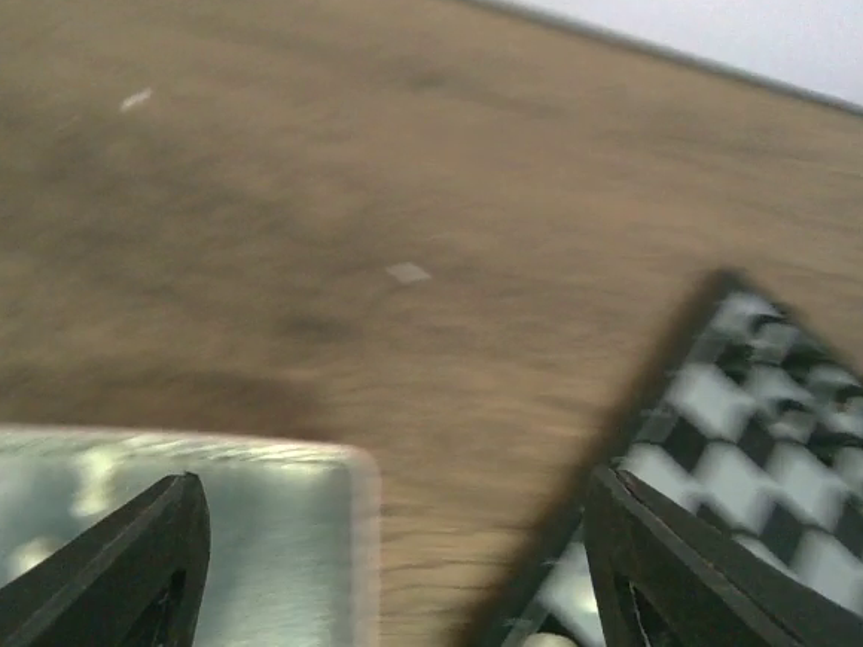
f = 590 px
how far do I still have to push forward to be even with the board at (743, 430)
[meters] 0.182 m
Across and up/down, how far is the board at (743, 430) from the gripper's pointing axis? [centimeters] 18.9 cm right / 12.7 cm down
